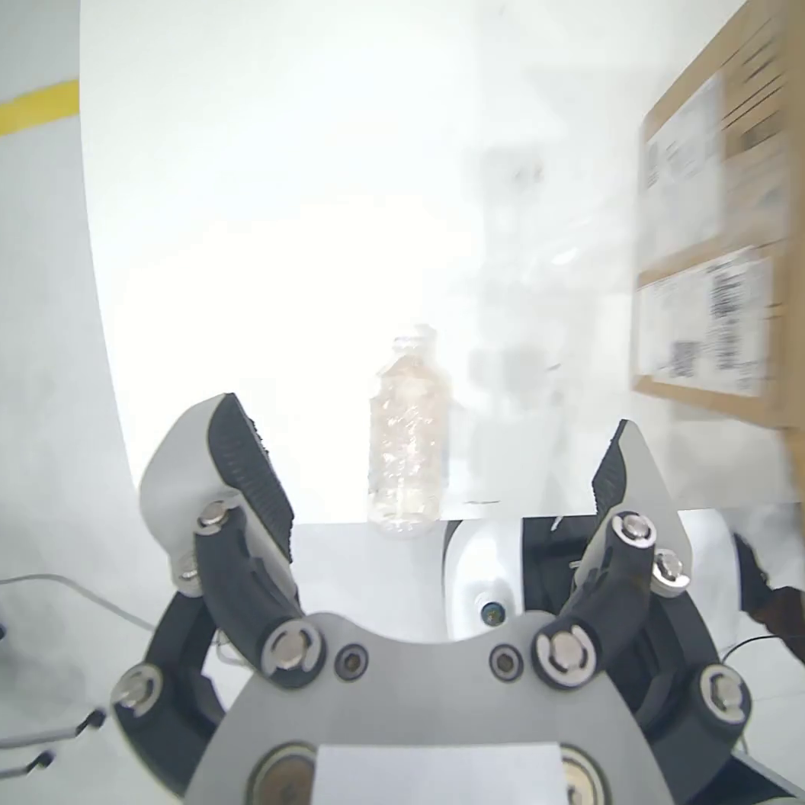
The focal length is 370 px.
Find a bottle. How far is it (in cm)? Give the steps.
Position in the image: (406, 435)
Opposite edges: (406, 531), (412, 329)
Size in the image = sqrt((412 - 406)^2 + (531 - 329)^2) = 202 px
Actual size ≈ 17.7 cm
Distance = focal length * actual size / size in the image = 370 * 17.7 / 202 = 32.4 cm
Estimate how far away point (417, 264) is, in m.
0.323
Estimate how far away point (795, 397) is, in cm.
17.0
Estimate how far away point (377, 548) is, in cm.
105.5
